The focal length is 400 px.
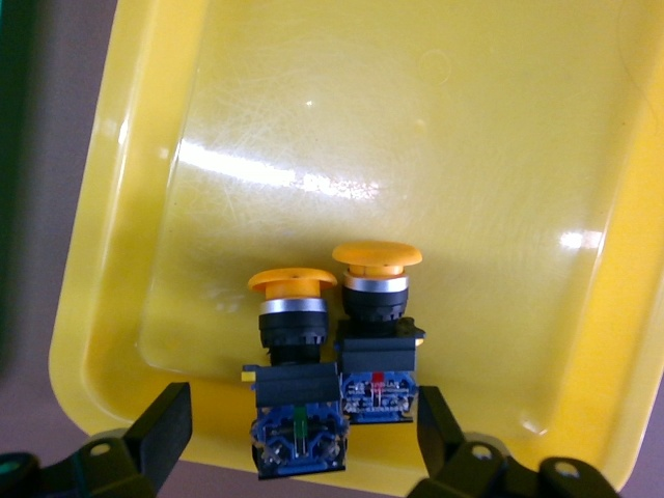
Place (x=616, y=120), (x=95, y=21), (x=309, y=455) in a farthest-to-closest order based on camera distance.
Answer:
(x=616, y=120)
(x=95, y=21)
(x=309, y=455)

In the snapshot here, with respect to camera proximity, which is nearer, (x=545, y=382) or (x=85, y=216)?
(x=85, y=216)

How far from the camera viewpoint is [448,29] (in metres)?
0.187

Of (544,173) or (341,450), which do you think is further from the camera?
(544,173)

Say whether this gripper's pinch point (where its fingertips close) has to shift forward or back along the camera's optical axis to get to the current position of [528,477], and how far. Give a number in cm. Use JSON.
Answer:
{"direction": "back", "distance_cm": 6.2}

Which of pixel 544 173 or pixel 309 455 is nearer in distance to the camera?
pixel 309 455

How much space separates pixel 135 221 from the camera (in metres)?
0.169

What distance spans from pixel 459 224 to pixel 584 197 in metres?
0.067

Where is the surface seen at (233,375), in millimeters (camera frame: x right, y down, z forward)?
(-49, 60, 194)

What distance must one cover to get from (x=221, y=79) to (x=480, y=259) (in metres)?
0.150

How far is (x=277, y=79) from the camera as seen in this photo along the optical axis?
183mm

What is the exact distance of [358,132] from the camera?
0.188m

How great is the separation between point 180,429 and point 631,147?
0.241 metres

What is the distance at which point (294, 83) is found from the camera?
183 mm

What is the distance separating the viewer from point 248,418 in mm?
181

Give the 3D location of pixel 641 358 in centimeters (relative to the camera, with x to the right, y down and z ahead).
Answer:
(14.3, 5.0, 18.6)

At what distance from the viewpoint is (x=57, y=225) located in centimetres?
18.1

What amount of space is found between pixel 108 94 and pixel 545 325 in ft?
0.736

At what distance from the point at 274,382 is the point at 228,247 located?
0.069 m

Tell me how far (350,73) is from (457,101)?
0.172 feet

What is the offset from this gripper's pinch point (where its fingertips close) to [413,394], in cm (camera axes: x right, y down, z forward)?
(4.5, 0.2, 0.9)

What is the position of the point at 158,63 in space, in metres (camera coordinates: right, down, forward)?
(-0.071, -0.075, 0.160)

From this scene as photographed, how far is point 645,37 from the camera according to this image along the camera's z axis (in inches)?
7.70

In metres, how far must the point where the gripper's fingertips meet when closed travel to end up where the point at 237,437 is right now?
0.039

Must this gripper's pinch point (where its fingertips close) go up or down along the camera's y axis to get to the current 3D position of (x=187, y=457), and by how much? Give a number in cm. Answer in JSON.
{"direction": "down", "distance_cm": 2.7}

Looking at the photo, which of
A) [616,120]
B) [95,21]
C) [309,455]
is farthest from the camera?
[616,120]

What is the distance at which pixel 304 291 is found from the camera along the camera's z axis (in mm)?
162
